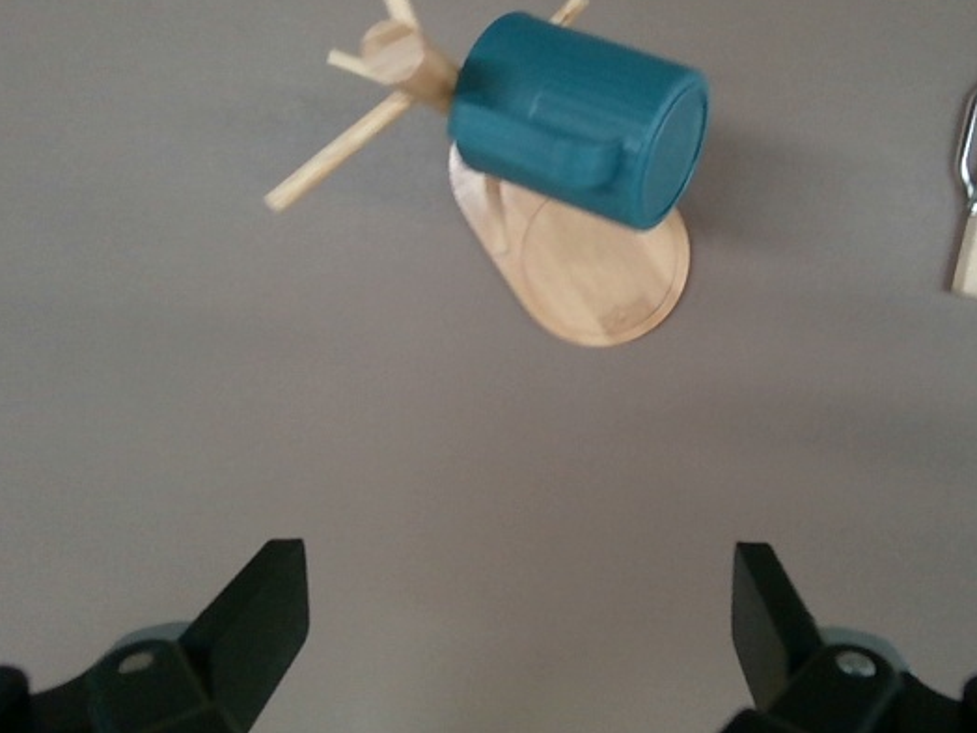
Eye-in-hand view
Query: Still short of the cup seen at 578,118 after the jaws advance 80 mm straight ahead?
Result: Yep
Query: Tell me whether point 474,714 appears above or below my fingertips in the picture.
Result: Below
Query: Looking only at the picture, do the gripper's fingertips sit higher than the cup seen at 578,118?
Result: Nope
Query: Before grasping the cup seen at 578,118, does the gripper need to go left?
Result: Nope
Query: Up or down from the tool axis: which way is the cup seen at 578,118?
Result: Up
